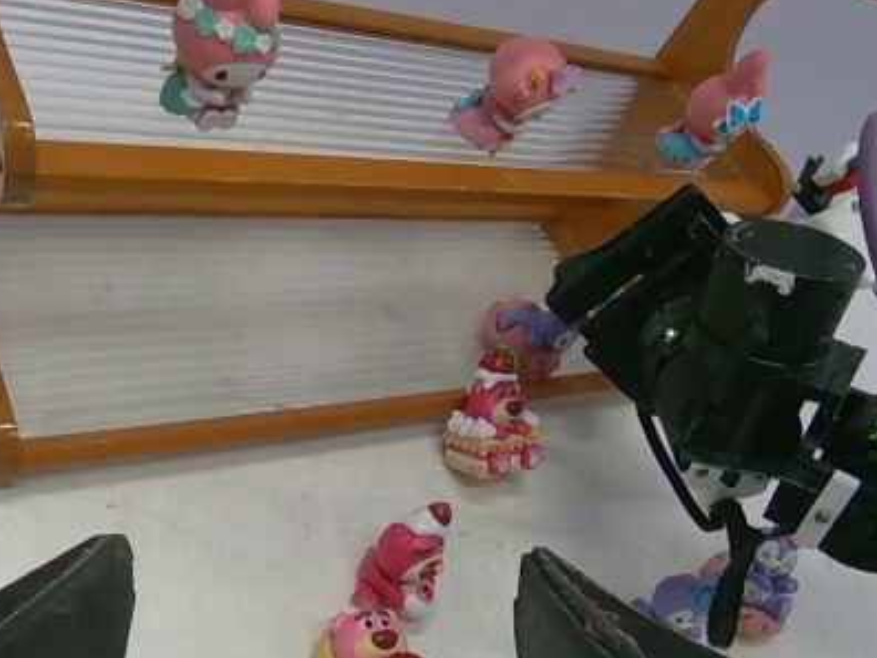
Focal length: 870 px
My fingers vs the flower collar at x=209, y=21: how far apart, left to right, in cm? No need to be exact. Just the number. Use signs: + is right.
-5
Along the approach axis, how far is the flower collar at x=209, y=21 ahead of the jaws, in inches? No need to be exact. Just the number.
10
